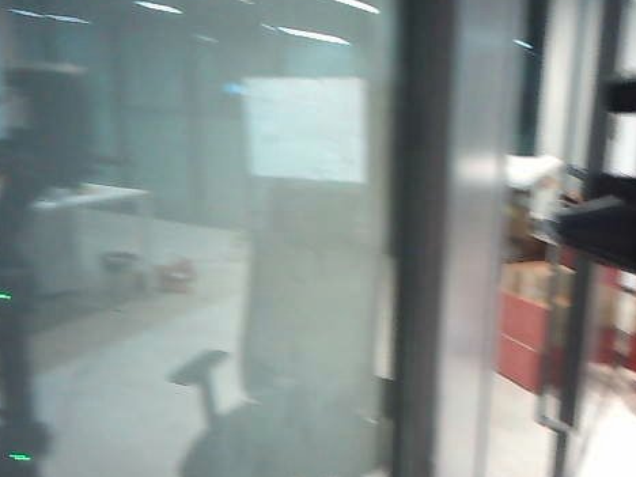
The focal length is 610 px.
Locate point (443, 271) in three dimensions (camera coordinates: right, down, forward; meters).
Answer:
(0.175, 0.045, 0.847)

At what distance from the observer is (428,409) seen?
0.89 m

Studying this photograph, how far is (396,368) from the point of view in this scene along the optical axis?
90.8 centimetres

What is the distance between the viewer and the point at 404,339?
0.89 meters

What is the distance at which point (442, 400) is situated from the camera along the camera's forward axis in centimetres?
89.8

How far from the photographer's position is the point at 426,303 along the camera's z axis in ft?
2.83

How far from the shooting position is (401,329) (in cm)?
89.1

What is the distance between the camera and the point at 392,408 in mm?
926

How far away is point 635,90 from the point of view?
0.39 meters

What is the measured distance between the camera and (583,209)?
0.38 metres
